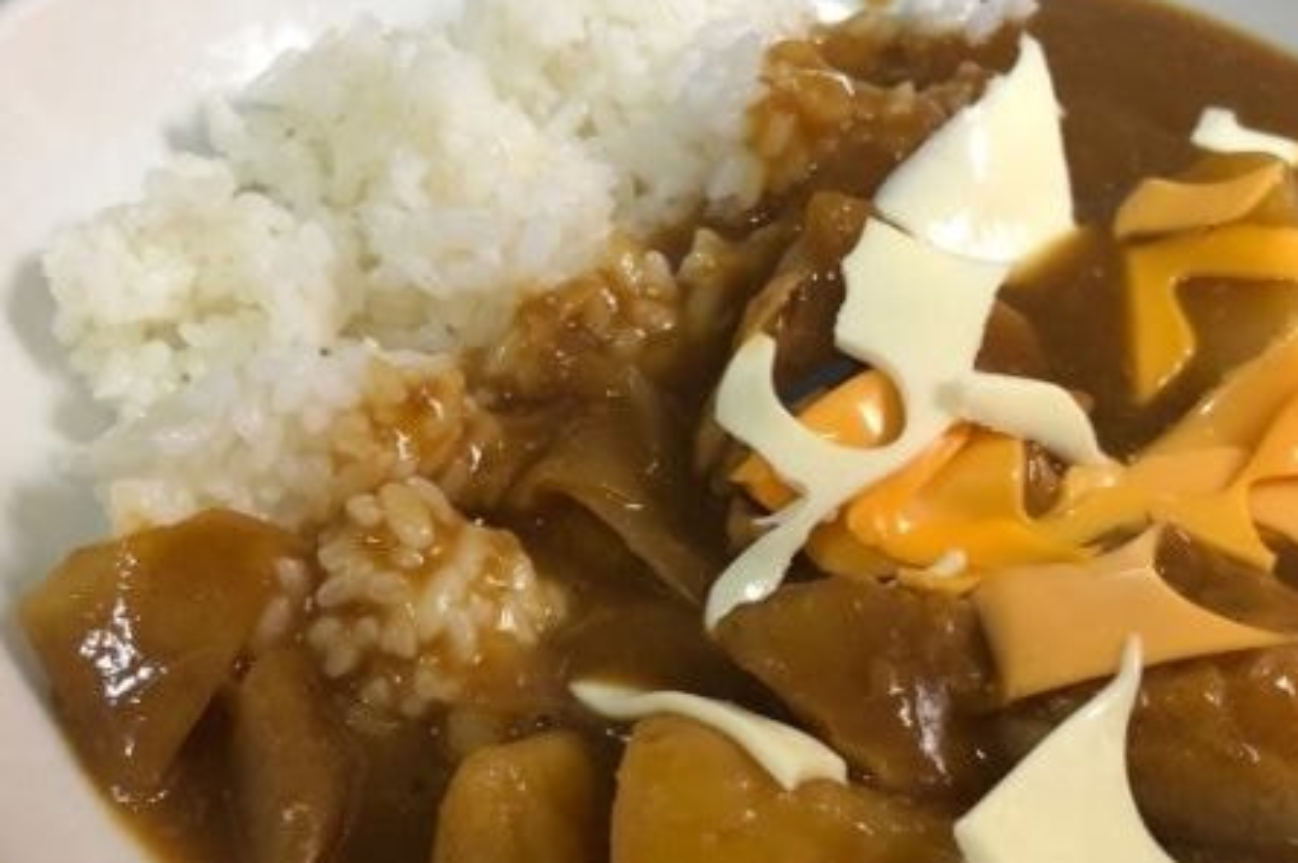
1. Depth to the white cheese slice at pixel [920, 319], please. Report lengths in centimeters.
35.4 centimetres
2. Is the curry rice dish less than 14 centimetres from the camera?
no
3. So how far away from us is the surface at [1104, 39] in this picture? Report lengths in centimeters.
41.6 centimetres
4. Would you say the surface at [1060, 844] lies more than 50 centimetres from where the camera is?
no
5. what is distance between the surface at [894, 639] and the white cheese slice at pixel [920, 319]
Report lengths in centimeters.
5.2 centimetres
